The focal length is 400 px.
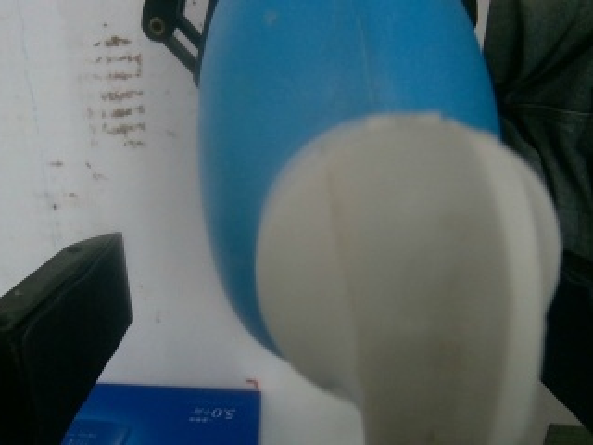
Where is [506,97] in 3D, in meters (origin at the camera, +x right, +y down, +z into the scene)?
(0.218, -0.130, 0.432)

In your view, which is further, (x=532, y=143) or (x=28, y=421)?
(x=532, y=143)

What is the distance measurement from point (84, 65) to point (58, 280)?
24.0 cm

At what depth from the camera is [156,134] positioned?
0.891ft

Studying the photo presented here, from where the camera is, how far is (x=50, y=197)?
11.02 inches

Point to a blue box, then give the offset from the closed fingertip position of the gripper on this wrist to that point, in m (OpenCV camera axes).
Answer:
(173, 418), offset (-0.096, 0.141, 0.184)

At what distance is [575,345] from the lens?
0.251ft

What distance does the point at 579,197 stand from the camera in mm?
383

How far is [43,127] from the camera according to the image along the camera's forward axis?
10.49 inches

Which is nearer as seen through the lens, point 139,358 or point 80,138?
point 80,138

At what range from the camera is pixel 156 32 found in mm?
125

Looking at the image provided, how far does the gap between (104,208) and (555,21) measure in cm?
40.3

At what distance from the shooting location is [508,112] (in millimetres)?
433

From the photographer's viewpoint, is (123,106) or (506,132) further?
(506,132)

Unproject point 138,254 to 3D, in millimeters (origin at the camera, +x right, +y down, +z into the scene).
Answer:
(-119, 24, 295)

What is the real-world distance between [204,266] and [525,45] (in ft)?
1.130

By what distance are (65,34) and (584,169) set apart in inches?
17.14

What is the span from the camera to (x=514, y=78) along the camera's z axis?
0.409 metres
